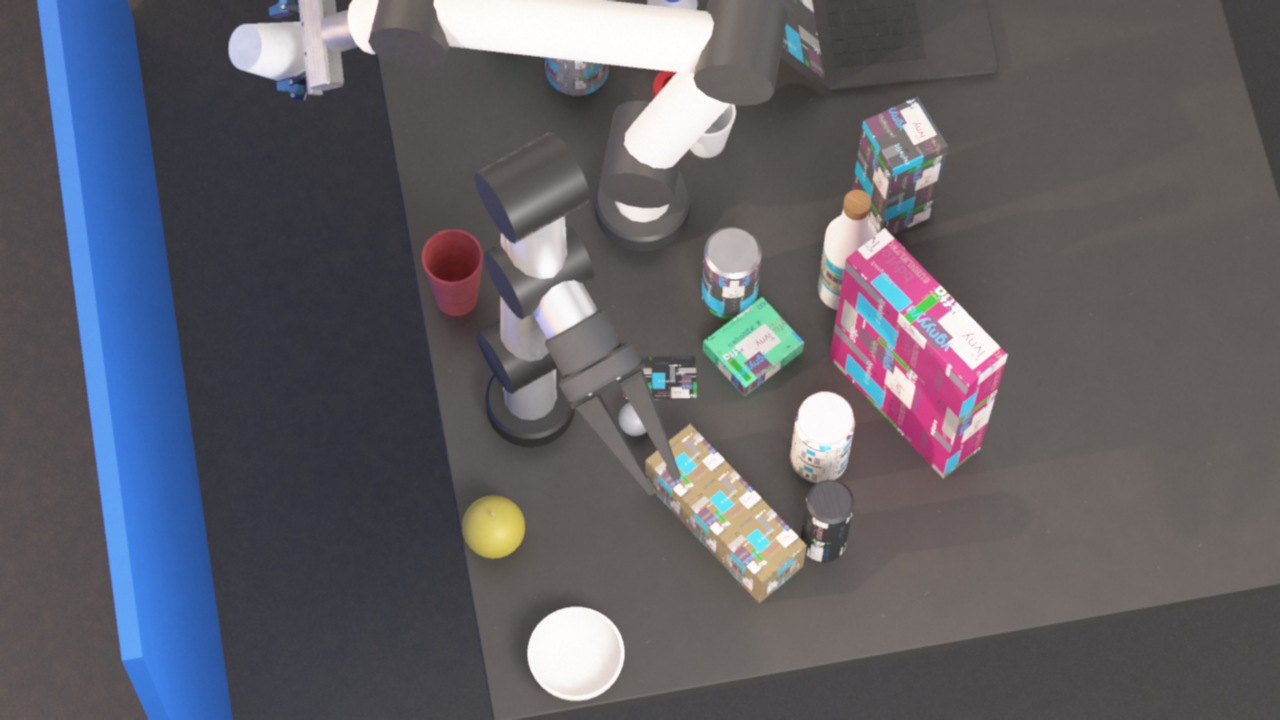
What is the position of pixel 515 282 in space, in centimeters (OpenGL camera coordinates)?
(-12.7, 7.9, -320.5)

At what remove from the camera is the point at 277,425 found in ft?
14.646

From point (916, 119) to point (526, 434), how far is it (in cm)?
57.8

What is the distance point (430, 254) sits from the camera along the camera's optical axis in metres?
3.663

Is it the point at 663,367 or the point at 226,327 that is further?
the point at 226,327

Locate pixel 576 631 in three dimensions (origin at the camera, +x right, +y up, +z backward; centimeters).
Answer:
(-7.2, -30.7, -356.5)

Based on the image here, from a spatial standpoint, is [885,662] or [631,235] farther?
[885,662]

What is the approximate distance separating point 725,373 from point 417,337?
0.924 meters

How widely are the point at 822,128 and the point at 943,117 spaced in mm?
149

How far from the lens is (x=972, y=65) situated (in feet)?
12.659

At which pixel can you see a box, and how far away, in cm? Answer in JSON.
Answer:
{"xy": [900, 165], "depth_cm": 360.8}

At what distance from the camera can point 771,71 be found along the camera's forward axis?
335.1 centimetres

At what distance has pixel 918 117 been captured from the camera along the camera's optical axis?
363.3 centimetres

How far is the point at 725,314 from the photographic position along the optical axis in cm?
371.8

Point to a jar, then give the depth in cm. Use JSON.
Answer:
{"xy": [822, 437], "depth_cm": 353.4}

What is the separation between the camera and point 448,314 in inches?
146.88

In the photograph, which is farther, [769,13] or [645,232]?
[645,232]

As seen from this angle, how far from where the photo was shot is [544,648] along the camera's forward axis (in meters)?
3.553

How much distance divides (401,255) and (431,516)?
407mm
